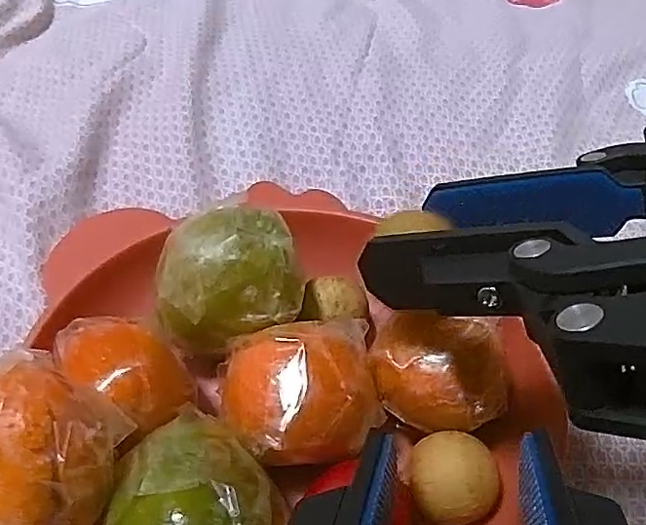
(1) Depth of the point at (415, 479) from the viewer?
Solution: Approximately 142 mm.
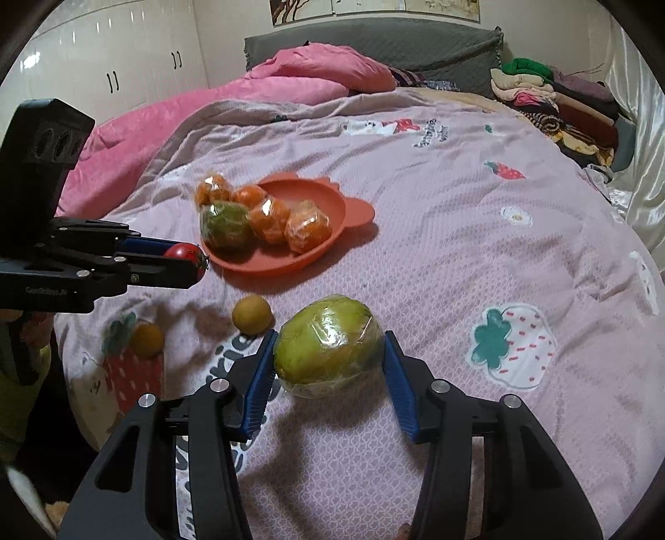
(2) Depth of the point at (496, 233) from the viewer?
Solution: Approximately 184 mm.
